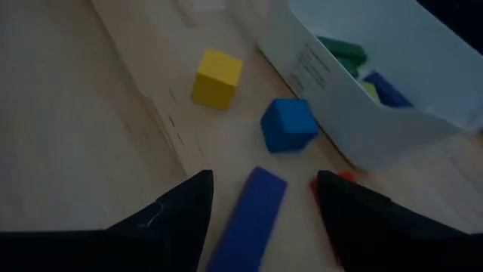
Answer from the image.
A grasp on the blue cube near (288, 125) requires a jaw opening of about 39mm.
Width-wise, the yellow cube near (217, 78) comes in at 30mm.
The estimated distance from the yellow cube near (217, 78) to the dark blue bar near (253, 211) is 92mm.
The longest measurement of the yellow cube near (217, 78) is around 42mm.
